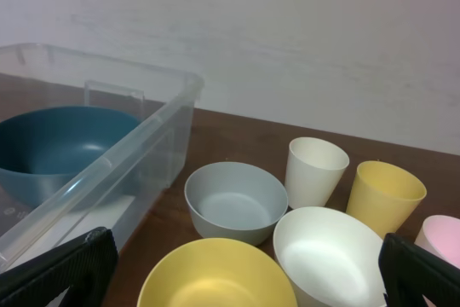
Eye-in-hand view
<question>Farther from the gripper's fingertips: the white bowl at (328,246) or the dark blue bowl at (38,147)?</question>
<answer>dark blue bowl</answer>
<question>Tell me, which is closer to the gripper's fingertips: the grey bowl at (235,194) or the yellow bowl at (216,272)?</question>
<answer>yellow bowl</answer>
<question>Looking across the image horizontally, which side of the yellow cup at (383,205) are the gripper fingers on?</question>
<answer>left</answer>
<question>With respect to the image's vertical axis, is the yellow cup displaced down or up from the dark blue bowl at (38,147)?</question>
<answer>down</answer>
